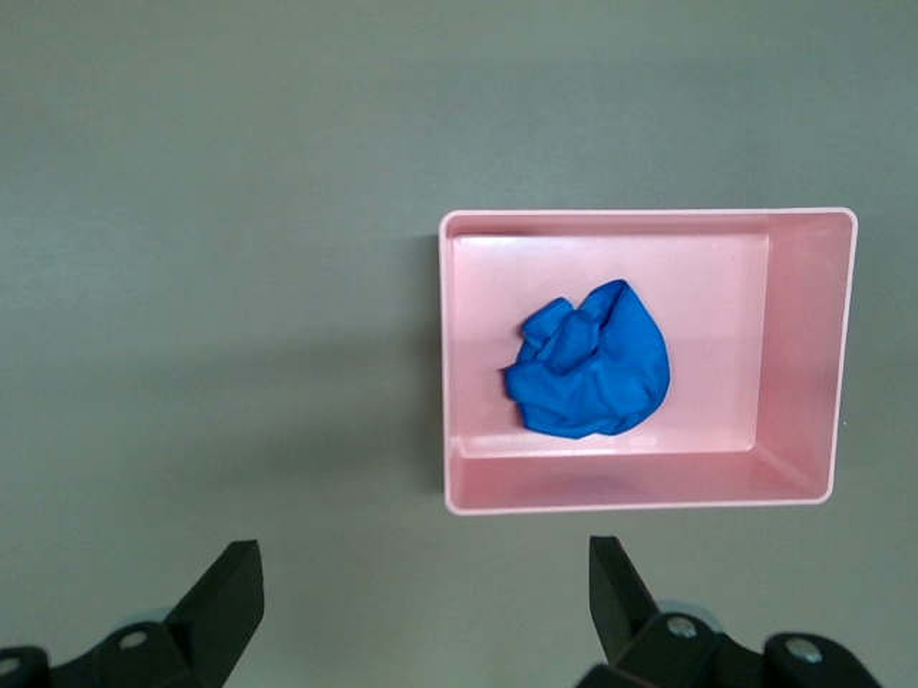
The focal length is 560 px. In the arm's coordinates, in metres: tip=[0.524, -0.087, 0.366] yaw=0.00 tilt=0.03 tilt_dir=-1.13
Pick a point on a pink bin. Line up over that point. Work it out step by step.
Pink bin: at (803, 359)
Where the gripper would land: (442, 354)
Offset right in the image ≈ 0.319 m
Offset up in the image ≈ -0.002 m
Image right, in the arm's axes = (cos(yaw), sin(yaw)) = (cos(0.00), sin(0.00)) = (1.000, 0.000)
Image up, in the arm's axes = (-sin(yaw), cos(yaw)) = (0.000, 1.000)
Move = offset right × image right + offset up × image up = 0.319 × (1.000, 0.000) + (-0.002) × (0.000, 1.000) = (0.319, -0.002) m
Target = tip + move = (0.524, -0.087) + (0.319, -0.002) = (0.843, -0.089) m
Length of the move = √(0.319² + (-0.002)²) = 0.319 m
Lined up to begin with (within 0.02 m)? 0.319 ≥ 0.02, so no
